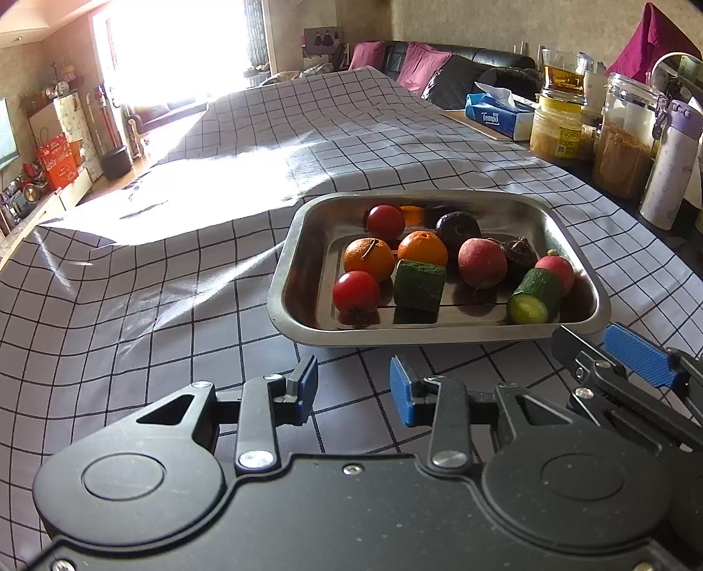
What's the length of the vector from point 340,498 to point 227,363?
[1] 0.3 metres
[2] 0.2 metres
[2]
distance from camera to point 306,61?
[1] 3.2 metres
[2] 2.0 metres
[3] 5.3 metres
[4] 1.2 metres
[1]
Length of the straight line joining point 157,141 and point 142,63?
[1] 2.4 metres
[2] 1.1 metres
[3] 0.5 metres
[2]
Does point 227,363 lie farther from the camera than point 142,63?
[1] Yes
[2] No
[2]
How much larger is the depth of point 333,47 than that of point 396,16?
[1] 0.2 metres
[2] 0.8 metres
[3] 0.4 metres
[2]
Is point 157,141 nearer the camera than point 340,498 is?
[1] Yes
[2] No
[2]
What is the distance between point 396,16 and point 306,61, measured point to point?
[1] 2.1 metres
[2] 0.4 metres
[3] 0.7 metres
[4] 1.3 metres
[4]
